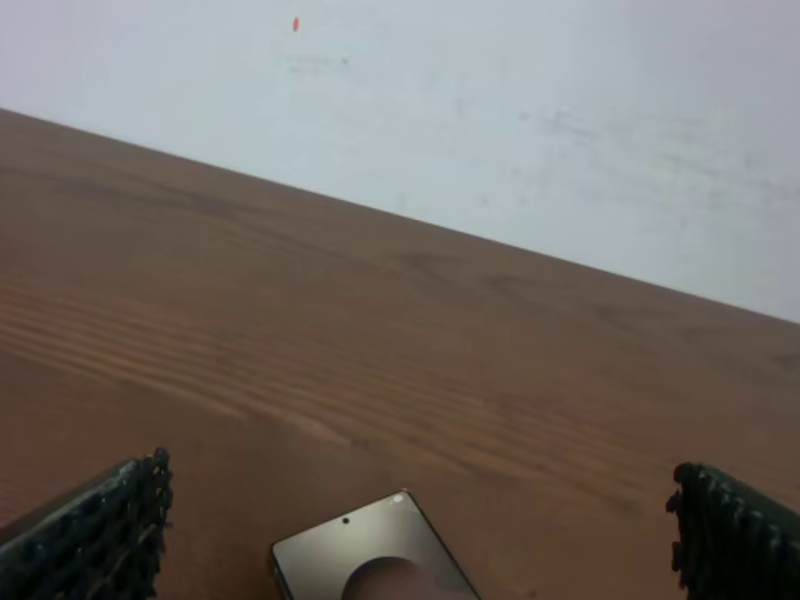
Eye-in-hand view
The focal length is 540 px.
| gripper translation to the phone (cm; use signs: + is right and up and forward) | (-2.8, -14.5, +10.2) |
